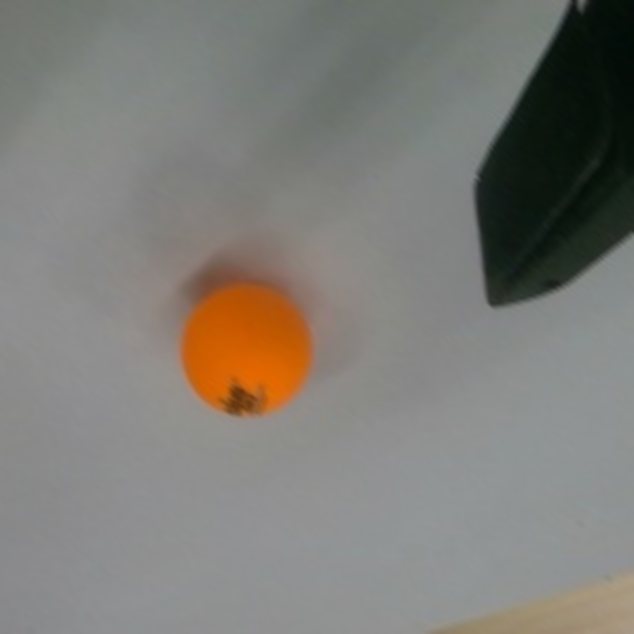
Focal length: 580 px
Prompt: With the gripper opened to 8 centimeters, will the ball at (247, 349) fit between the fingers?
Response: Yep

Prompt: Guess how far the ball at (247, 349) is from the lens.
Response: About 15.8 centimeters

